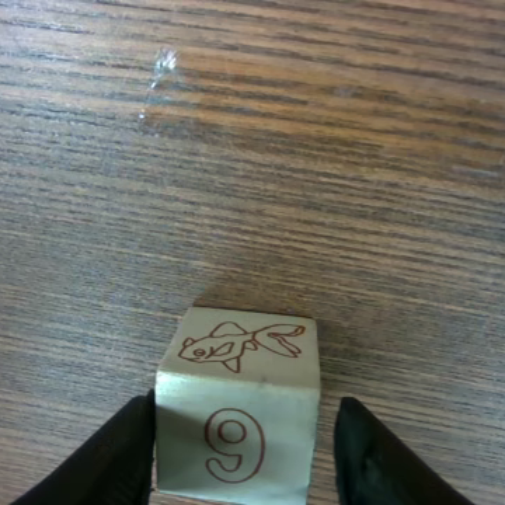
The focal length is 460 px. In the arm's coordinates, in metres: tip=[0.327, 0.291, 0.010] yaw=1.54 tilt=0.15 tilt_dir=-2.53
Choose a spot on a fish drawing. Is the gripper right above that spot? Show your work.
Fish drawing: pixel (219, 348)
Where the gripper would land: (244, 418)
Error right in the picture ≈ -0.005 m
Error up in the picture ≈ 0.015 m
Picture right, in the arm's axes = (cos(yaw), sin(yaw)) = (cos(1.54), sin(1.54)) = (0.031, 1.000)
Picture up, in the arm's axes = (-sin(yaw), cos(yaw)) = (-1.000, 0.031)
Move = error right * picture right + error up * picture up = -0.005 * (0.031, 1.000) + 0.015 * (-1.000, 0.031) = (-0.015, -0.005) m
Goal = tip + move = (0.327, 0.291) + (-0.015, -0.005) = (0.312, 0.286) m
Length of the move = sqrt((-0.015)^2 + (-0.005)^2) = 0.016 m
Lined up (within 0.02 m)? 0.016 < 0.02, so yes
